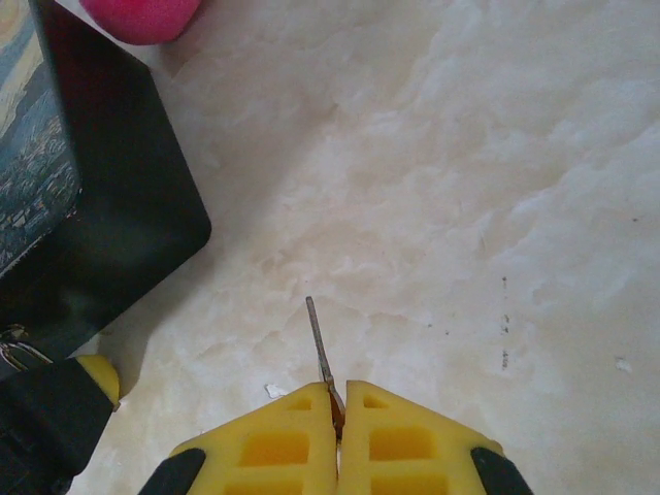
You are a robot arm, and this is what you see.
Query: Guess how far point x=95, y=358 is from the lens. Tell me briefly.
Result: Measured from the camera, point x=95, y=358 is 24 centimeters away.
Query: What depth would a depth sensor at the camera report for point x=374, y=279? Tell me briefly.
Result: The range from the camera to point x=374, y=279 is 20 centimeters.
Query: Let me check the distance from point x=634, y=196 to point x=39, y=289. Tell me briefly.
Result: Point x=634, y=196 and point x=39, y=289 are 27 centimeters apart.
